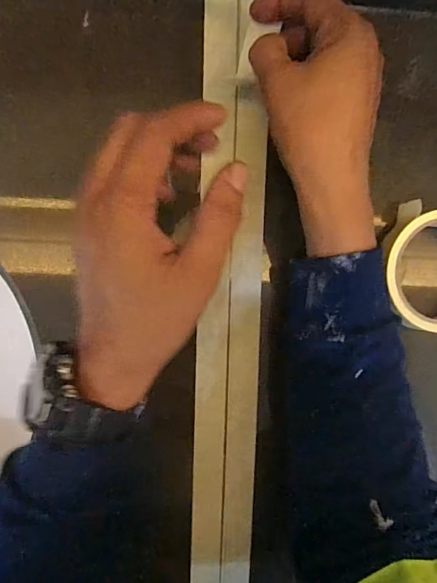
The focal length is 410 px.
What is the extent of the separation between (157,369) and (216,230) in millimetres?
84

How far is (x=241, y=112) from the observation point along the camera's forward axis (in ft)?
1.070

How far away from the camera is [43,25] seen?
31.7 cm

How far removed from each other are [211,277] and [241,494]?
0.211 metres

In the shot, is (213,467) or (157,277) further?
(213,467)

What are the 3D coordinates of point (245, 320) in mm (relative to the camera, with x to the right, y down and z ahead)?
(21, 24, 327)

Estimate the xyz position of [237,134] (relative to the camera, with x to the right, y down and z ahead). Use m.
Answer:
(0.014, -0.118, 0.325)

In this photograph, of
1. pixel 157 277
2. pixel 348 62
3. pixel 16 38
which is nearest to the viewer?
pixel 157 277

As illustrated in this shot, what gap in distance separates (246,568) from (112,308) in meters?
0.270

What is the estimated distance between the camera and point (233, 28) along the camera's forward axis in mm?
324

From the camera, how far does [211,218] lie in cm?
20.6

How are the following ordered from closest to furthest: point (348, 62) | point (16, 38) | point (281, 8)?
point (348, 62), point (281, 8), point (16, 38)

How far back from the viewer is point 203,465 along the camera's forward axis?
32.5 cm

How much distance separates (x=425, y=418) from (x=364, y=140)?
0.262 meters

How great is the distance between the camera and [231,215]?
0.691 feet

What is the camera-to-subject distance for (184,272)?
20.5 centimetres

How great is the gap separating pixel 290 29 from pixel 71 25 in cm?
15.8

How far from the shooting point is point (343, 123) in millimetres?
250

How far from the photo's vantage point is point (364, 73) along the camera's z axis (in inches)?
9.97

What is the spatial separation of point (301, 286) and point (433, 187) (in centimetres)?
29.4

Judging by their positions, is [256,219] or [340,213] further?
[256,219]

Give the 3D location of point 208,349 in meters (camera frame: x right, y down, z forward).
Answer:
(-0.009, 0.048, 0.324)

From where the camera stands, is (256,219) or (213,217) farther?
(256,219)
